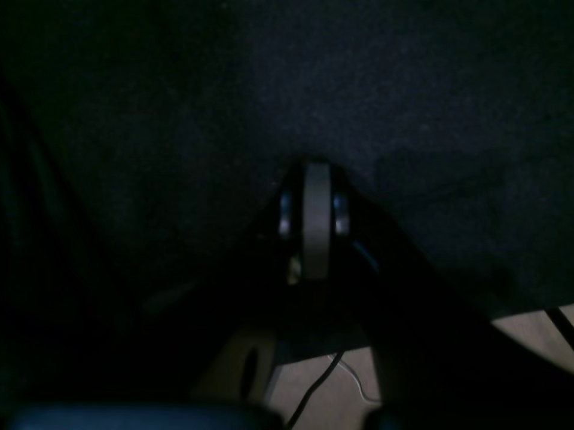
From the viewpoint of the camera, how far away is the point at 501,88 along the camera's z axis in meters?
0.089

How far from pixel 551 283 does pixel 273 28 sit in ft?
0.406

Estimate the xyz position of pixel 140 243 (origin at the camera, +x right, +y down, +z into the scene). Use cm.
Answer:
(-5.8, 1.2, 14.0)

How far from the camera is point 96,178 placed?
0.444ft

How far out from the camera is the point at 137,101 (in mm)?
120

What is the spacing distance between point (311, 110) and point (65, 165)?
100 millimetres

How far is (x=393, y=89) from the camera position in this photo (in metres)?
0.097

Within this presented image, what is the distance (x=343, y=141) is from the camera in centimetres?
10.6

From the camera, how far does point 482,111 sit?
0.302ft

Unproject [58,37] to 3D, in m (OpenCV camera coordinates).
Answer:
(-0.077, -0.061, 0.120)

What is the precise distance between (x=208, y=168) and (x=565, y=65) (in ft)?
0.376

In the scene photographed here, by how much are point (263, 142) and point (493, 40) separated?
75mm

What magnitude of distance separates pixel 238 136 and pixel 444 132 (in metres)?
0.067

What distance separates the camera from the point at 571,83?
0.084 metres

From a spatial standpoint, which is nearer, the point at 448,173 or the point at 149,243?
the point at 448,173

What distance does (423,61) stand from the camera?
0.092m

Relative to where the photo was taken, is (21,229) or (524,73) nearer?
(524,73)

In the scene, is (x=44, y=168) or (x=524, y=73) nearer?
(x=524, y=73)

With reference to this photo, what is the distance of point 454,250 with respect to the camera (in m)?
0.107

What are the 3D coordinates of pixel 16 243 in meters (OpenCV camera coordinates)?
(-0.113, 0.012, 0.150)
